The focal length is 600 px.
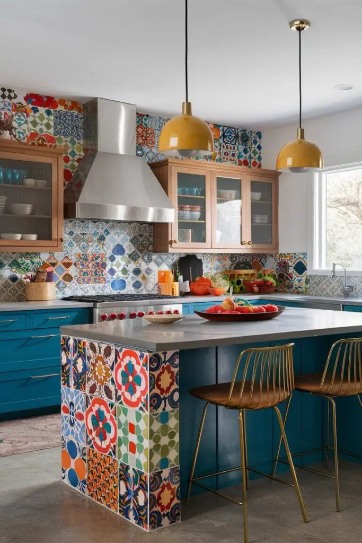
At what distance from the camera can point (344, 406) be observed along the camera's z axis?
12.5 ft

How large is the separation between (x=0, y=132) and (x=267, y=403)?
11.8 ft

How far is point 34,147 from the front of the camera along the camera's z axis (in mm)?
5020

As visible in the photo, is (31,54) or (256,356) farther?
(31,54)

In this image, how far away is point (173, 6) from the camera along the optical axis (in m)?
3.52

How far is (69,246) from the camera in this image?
555cm

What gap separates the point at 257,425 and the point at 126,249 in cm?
290

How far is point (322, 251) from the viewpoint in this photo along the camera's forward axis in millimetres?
6273

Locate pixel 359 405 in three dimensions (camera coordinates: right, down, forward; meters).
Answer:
(1.10, 0.83, 3.71)

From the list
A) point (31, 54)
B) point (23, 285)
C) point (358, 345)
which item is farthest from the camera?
point (23, 285)

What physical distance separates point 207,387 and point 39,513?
1.02 metres

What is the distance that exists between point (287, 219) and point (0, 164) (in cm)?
315

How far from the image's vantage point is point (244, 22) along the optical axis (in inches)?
148

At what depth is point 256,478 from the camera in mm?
3424

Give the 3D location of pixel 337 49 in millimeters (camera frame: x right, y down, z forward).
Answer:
(1095, -1552, 4195)

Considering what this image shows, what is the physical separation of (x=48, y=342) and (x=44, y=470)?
1430 mm

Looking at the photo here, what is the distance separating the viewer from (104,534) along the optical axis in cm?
270

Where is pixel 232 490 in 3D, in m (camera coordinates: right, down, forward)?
(0.28, 1.18, 3.25)

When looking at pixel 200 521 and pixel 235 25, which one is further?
pixel 235 25

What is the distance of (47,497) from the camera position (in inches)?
124

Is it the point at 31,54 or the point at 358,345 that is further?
the point at 31,54

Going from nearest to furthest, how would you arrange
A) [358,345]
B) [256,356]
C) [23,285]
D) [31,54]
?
[256,356] < [358,345] < [31,54] < [23,285]

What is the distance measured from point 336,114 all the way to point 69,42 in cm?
300
